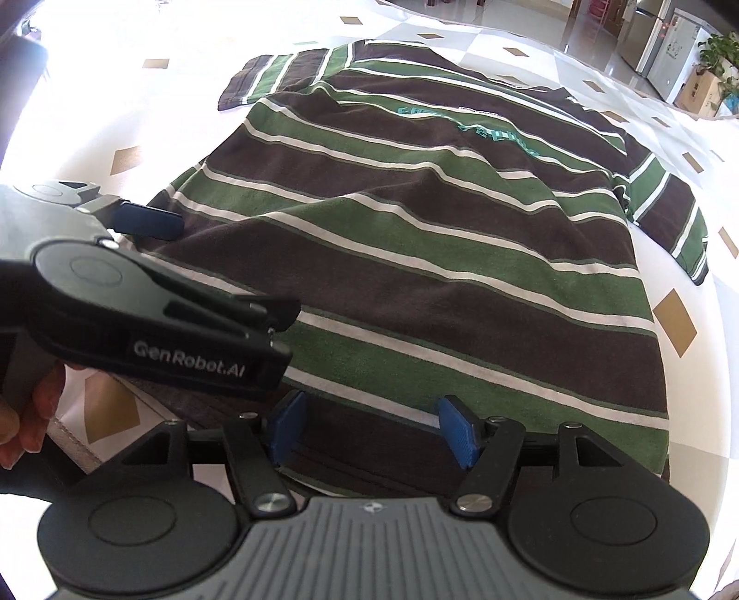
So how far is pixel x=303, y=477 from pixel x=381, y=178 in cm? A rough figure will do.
19 centimeters
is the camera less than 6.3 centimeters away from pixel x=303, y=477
No
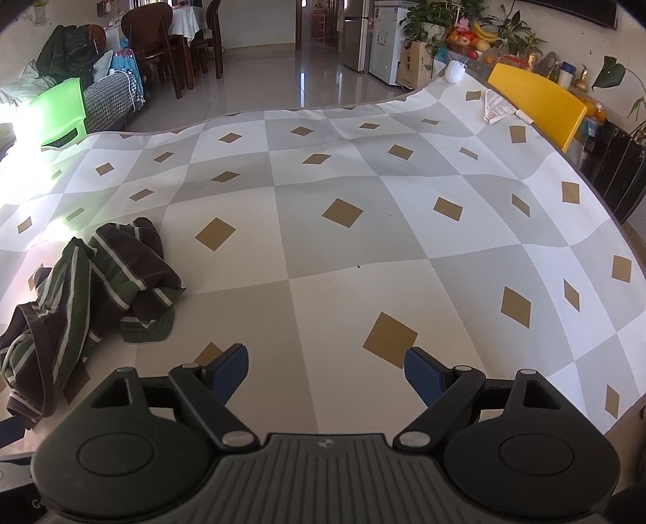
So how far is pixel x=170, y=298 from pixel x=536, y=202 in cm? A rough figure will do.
64 centimeters
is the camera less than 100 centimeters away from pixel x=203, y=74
No
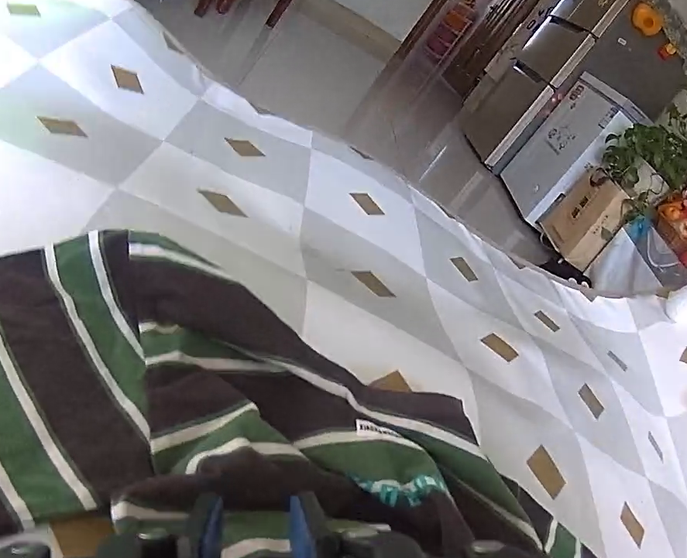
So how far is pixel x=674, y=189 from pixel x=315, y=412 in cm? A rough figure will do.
214 centimeters
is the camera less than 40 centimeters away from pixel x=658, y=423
No
